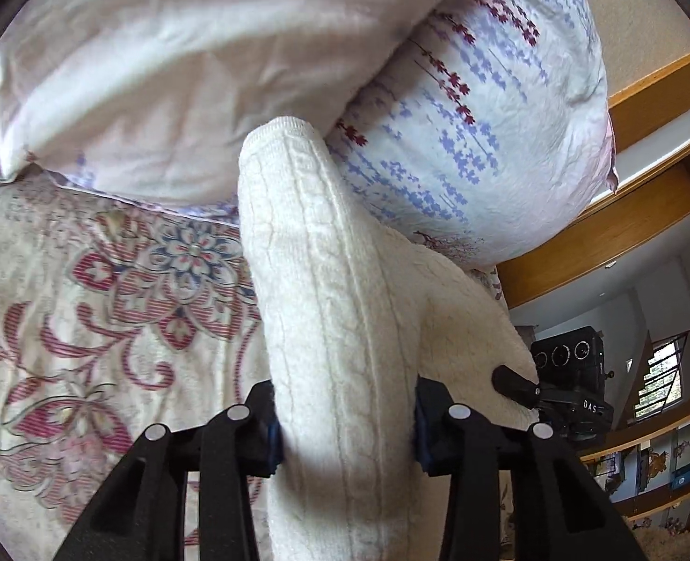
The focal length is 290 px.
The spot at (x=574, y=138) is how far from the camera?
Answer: 20.8 cm
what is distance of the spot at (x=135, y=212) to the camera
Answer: 14.9 cm
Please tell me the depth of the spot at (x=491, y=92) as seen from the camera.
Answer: 16.4 cm
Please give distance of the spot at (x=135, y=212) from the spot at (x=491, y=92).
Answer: 26.9 cm
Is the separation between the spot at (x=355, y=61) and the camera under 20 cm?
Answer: Yes
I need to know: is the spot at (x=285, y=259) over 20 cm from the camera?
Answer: No
